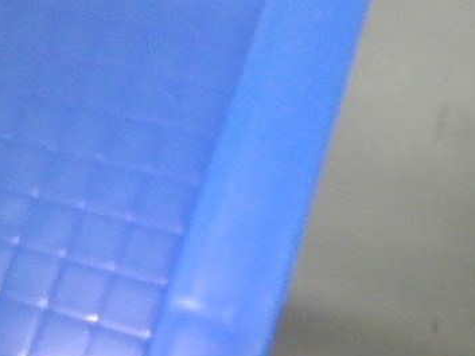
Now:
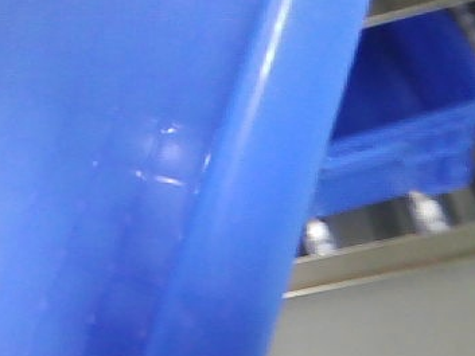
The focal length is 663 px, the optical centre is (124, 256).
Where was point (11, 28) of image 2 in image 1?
[12, 29]
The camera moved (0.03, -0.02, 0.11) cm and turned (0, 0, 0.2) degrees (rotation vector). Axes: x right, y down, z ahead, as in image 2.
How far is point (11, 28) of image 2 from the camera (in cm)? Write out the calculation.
In image 1: (12, 29)
Lens distortion: small
Without the rotation = (12, 29) rotated by (0, 0, -0.2) degrees = (11, 29)
Parallax in y = 29 - 28 = 1 px, too small to triangulate
Estimated depth ≈ 28.6 cm
